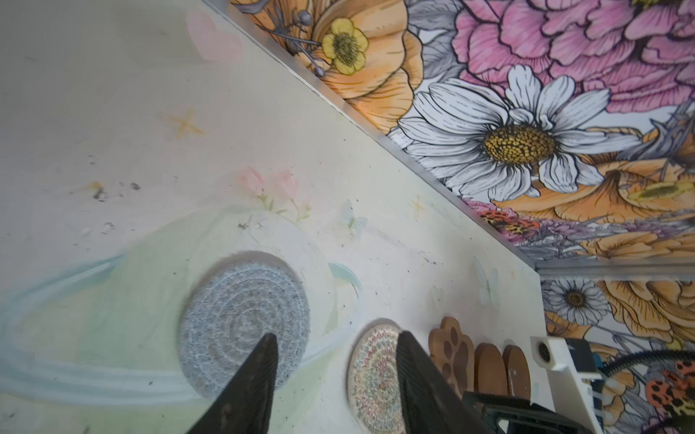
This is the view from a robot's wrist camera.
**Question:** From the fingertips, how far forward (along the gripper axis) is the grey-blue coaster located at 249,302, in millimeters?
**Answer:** 94 millimeters

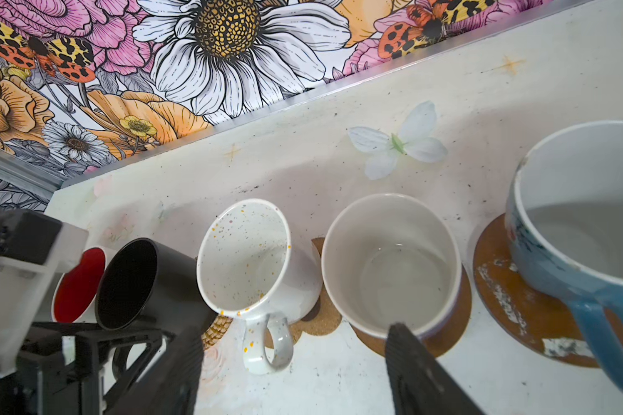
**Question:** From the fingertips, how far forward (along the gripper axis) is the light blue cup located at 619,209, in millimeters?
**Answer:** 86 millimeters

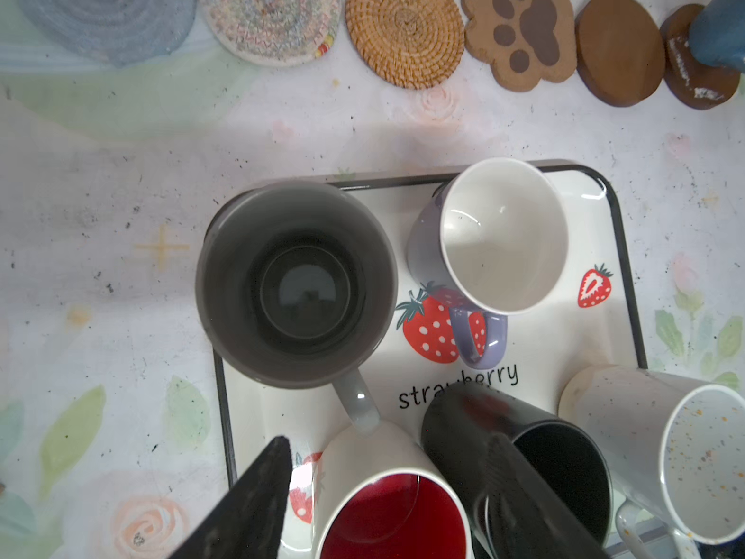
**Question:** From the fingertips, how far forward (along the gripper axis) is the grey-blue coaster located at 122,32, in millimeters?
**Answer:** 213 millimeters

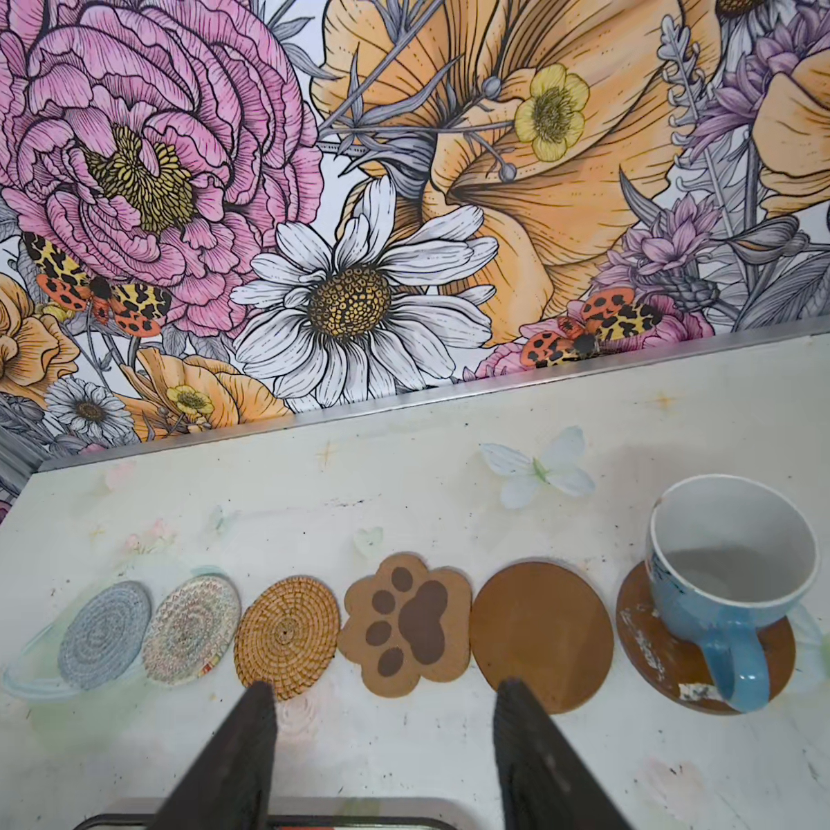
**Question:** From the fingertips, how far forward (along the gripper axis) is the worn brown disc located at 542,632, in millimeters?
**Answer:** 203 millimeters

